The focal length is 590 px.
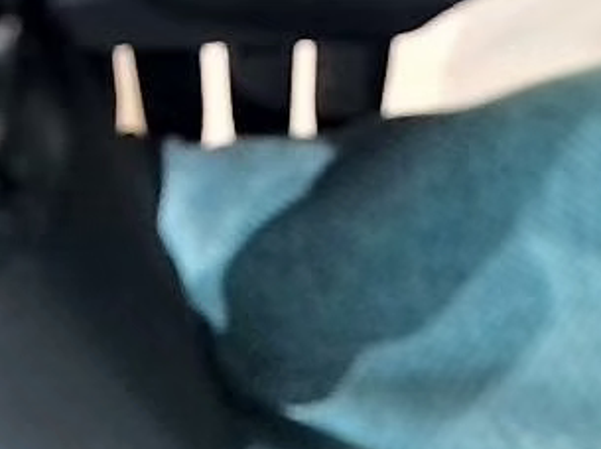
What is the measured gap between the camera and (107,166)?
7.4 cm

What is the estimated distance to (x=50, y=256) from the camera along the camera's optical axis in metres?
0.07

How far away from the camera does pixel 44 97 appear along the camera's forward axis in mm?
64

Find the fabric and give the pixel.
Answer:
(562, 316)

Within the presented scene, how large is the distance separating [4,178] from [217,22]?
0.03 meters

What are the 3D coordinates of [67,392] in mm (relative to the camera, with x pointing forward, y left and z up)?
(83, 32, -23)

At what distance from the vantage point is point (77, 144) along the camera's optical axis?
0.07m

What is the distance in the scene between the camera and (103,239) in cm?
7.5

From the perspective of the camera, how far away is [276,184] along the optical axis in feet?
0.33

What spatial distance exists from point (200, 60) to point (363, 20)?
3.9 cm

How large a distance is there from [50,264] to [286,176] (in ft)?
0.14

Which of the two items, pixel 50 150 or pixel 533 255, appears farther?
pixel 533 255

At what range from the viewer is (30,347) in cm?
7.6

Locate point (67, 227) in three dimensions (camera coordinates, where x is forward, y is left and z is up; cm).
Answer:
(6.9, 2.8, 0.0)

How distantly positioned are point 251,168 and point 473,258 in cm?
3.9

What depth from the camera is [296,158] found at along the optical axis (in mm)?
102
